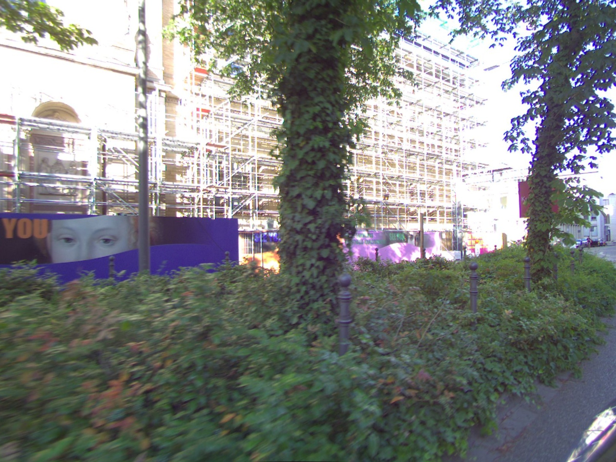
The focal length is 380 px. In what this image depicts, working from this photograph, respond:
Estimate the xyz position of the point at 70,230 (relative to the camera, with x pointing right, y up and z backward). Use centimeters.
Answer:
(-469, 1, -746)

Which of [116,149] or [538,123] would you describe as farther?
[116,149]

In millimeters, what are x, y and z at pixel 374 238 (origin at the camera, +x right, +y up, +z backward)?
(3410, -375, -19729)

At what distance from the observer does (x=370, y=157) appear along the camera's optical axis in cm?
3004

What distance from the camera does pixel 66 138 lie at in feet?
56.8

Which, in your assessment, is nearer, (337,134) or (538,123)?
(337,134)

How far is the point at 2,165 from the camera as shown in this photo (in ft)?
52.2

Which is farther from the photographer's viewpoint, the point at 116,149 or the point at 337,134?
the point at 116,149

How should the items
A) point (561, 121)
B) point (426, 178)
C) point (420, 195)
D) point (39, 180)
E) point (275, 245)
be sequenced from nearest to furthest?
1. point (275, 245)
2. point (561, 121)
3. point (39, 180)
4. point (426, 178)
5. point (420, 195)

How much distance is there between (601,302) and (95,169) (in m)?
18.5

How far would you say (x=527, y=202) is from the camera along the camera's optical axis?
7.25 m

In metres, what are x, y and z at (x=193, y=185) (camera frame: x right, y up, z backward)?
(-5.52, 2.11, -18.30)

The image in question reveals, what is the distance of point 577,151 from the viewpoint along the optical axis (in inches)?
275

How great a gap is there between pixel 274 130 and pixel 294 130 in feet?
1.19

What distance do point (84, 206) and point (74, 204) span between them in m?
0.39

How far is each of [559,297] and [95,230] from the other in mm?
8664

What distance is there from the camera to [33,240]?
7.10 m

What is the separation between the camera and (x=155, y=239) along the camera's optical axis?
8424mm

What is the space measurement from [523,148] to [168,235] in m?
7.68

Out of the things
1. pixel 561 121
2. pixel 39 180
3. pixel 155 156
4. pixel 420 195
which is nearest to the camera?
pixel 561 121

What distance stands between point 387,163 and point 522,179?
49.4ft

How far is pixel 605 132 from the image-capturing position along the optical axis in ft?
23.3

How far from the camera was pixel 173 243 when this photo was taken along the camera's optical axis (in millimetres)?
8631
